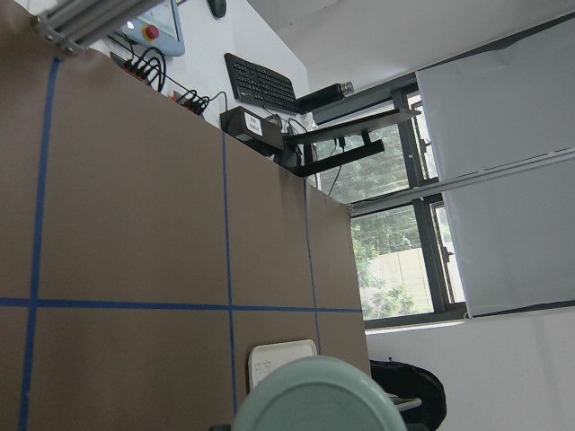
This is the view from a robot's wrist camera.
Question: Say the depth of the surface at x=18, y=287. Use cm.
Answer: approx. 48.4 centimetres

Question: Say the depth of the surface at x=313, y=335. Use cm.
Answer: approx. 111.6 centimetres

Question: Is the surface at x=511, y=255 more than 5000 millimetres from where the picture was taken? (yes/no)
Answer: no

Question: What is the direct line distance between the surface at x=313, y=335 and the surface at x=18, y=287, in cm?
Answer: approx. 77.4 centimetres

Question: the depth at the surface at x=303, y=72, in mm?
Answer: approx. 1847 millimetres

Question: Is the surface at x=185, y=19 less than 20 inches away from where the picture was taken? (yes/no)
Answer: no

